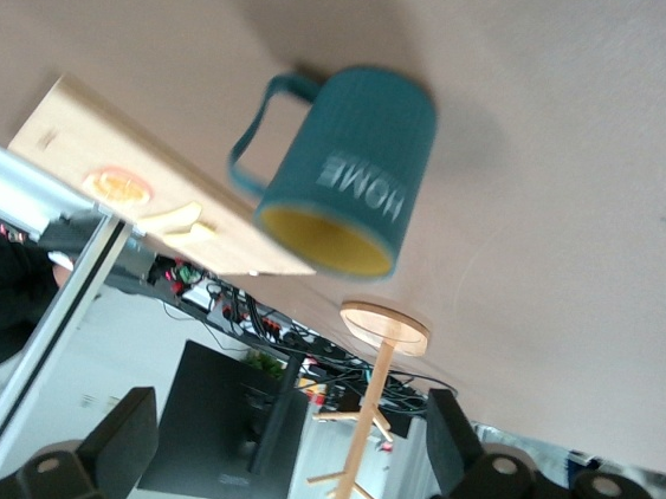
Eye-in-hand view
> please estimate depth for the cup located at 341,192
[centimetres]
21.3 centimetres
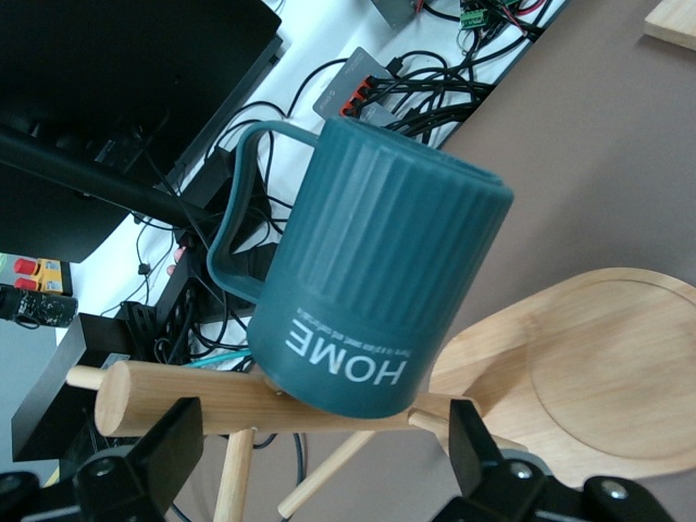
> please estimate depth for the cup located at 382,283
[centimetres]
13.1 centimetres
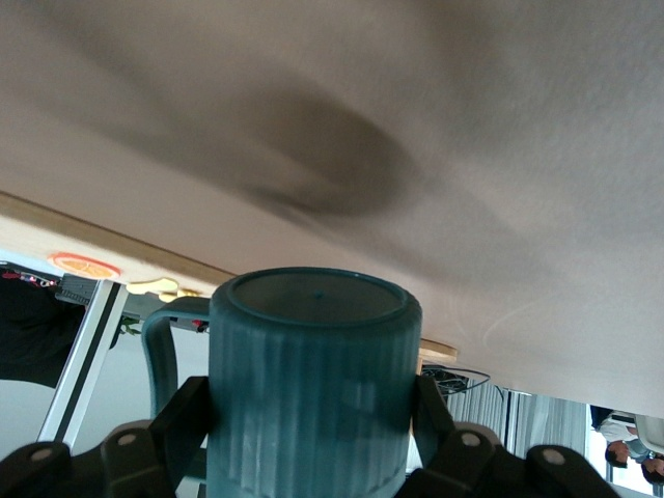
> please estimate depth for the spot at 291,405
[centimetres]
11.4 centimetres
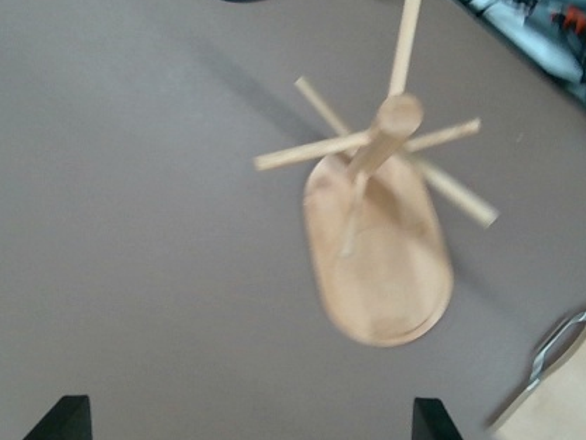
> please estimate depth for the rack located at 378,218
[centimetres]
58.5 centimetres
